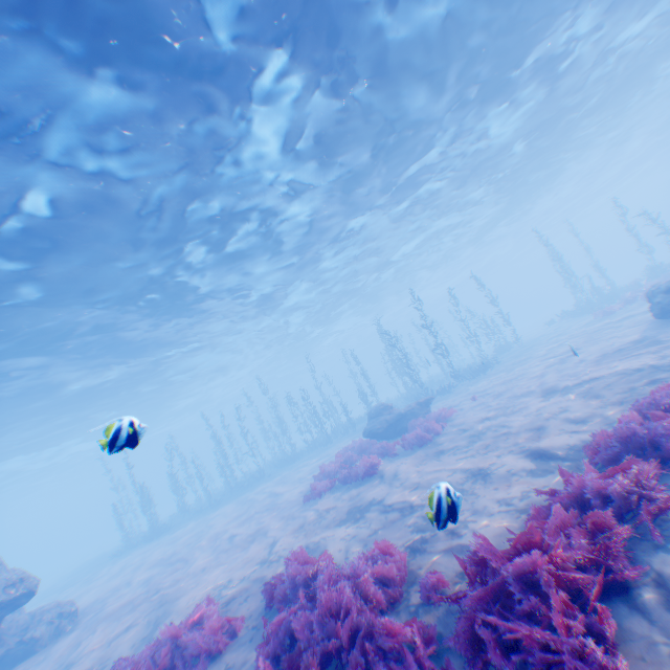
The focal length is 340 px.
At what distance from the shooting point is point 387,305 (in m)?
53.4

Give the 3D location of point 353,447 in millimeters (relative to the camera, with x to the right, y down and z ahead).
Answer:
(947, 5816, 17312)

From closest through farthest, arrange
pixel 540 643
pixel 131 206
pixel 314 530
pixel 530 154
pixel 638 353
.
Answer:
1. pixel 540 643
2. pixel 314 530
3. pixel 638 353
4. pixel 131 206
5. pixel 530 154

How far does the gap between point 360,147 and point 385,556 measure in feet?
51.8

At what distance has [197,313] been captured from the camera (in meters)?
23.5

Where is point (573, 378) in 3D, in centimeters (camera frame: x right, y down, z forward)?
(819, 149, 1152)

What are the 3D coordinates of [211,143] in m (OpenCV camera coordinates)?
(-4.27, -6.63, 11.62)

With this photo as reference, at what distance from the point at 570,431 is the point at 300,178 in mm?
14093

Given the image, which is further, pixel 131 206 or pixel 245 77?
pixel 131 206

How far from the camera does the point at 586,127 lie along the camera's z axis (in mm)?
25500

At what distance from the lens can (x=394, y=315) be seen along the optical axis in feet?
218

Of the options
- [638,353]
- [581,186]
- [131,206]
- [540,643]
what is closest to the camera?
[540,643]

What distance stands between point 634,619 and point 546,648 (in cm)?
91

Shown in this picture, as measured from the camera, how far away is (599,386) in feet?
30.9

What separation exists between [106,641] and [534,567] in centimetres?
1180

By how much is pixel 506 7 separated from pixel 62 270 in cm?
1978

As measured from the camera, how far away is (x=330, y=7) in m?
9.40

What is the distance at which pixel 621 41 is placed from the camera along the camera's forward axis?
17391 mm

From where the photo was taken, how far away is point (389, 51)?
11570 mm

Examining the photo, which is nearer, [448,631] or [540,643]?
[540,643]

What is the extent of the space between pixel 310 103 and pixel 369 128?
3.55 metres

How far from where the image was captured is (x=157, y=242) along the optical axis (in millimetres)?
14891

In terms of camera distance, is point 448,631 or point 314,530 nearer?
point 448,631
